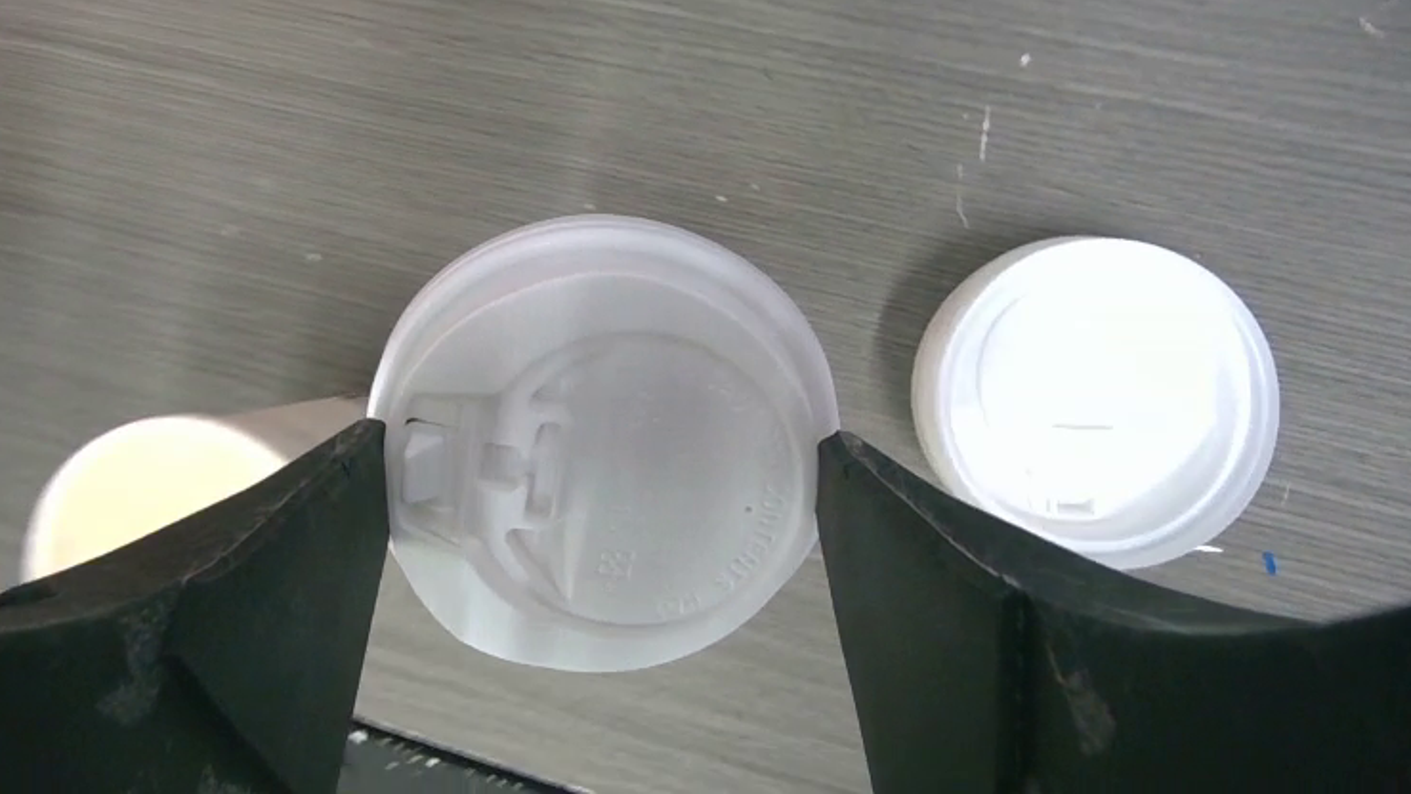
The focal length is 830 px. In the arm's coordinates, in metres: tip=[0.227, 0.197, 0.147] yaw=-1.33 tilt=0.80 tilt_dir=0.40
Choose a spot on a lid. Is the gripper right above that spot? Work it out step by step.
Lid: at (1095, 378)
Spot straight below the gripper: (605, 446)
Gap right in the picture ~ 0.125 m
Gap up in the picture ~ 0.001 m
Picture right, in the arm's axes = (cos(yaw), sin(yaw)) = (cos(-1.33), sin(-1.33)) = (0.238, -0.971)
Picture up, in the arm's axes = (-sin(yaw), cos(yaw)) = (0.971, 0.238)
Move = gap right * picture right + gap up * picture up = 0.125 * (0.238, -0.971) + 0.001 * (0.971, 0.238) = (0.031, -0.121) m
New position = tip + move = (0.227, 0.197) + (0.031, -0.121) = (0.258, 0.076) m
Distance to move = sqrt(0.031**2 + (-0.121)**2) = 0.125 m
Lined up (within 0.02 m)? 0.125 >= 0.02, so no
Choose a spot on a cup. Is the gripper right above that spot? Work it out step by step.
Cup: at (168, 464)
Spot straight below the gripper: (605, 446)
Gap right in the picture ~ -0.112 m
Gap up in the picture ~ -0.014 m
Picture right, in the arm's axes = (cos(yaw), sin(yaw)) = (cos(-1.33), sin(-1.33)) = (0.238, -0.971)
Picture up, in the arm's axes = (-sin(yaw), cos(yaw)) = (0.971, 0.238)
Move = gap right * picture right + gap up * picture up = -0.112 * (0.238, -0.971) + (-0.014) * (0.971, 0.238) = (-0.040, 0.105) m
New position = tip + move = (0.227, 0.197) + (-0.040, 0.105) = (0.187, 0.302) m
Distance to move = sqrt((-0.040)**2 + 0.105**2) = 0.112 m
Lined up (within 0.02 m)? 0.112 >= 0.02, so no
